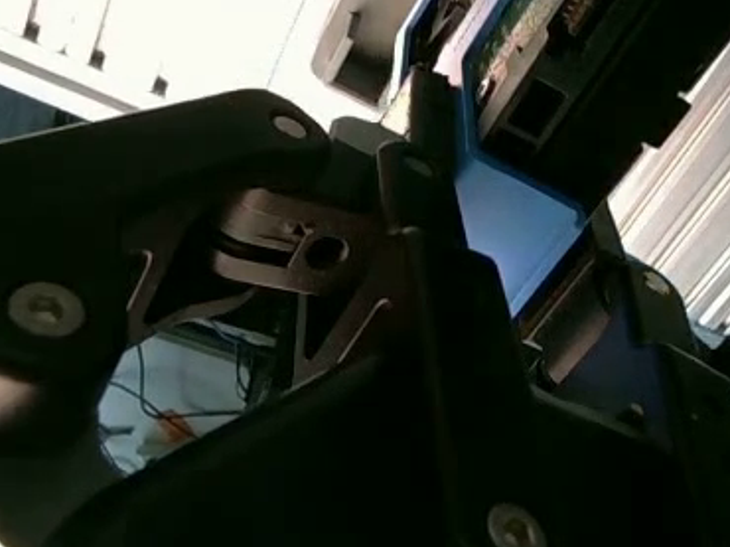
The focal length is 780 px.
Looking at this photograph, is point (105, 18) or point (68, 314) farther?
point (105, 18)

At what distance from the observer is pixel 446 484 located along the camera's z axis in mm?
69

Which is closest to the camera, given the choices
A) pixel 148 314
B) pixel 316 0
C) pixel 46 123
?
pixel 148 314

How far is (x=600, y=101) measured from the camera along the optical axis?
0.395 ft

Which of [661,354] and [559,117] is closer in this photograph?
[661,354]

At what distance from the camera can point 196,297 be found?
0.106m

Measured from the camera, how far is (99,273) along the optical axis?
0.256 feet

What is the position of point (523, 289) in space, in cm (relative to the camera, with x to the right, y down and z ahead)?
(2.8, 0.3, 13.8)

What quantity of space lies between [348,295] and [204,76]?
402mm

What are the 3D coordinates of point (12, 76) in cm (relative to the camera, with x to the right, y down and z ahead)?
(-21.5, -12.2, 49.1)

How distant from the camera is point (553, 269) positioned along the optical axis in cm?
13.7

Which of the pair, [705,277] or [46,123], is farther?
[46,123]

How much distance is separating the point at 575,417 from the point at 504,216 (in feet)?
0.163

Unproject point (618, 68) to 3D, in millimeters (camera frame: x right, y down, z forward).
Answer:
(40, -32, 117)

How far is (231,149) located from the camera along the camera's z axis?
10.0 centimetres

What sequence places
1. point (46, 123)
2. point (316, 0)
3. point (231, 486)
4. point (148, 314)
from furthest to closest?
1. point (46, 123)
2. point (316, 0)
3. point (148, 314)
4. point (231, 486)

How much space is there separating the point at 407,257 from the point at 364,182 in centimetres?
2.5

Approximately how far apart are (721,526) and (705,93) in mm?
446

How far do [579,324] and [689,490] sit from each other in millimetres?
49

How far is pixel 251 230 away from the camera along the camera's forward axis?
10.6 centimetres

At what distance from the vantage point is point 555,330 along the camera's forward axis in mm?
131

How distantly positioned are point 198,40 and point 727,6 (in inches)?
15.97

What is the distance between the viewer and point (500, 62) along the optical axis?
5.44 inches
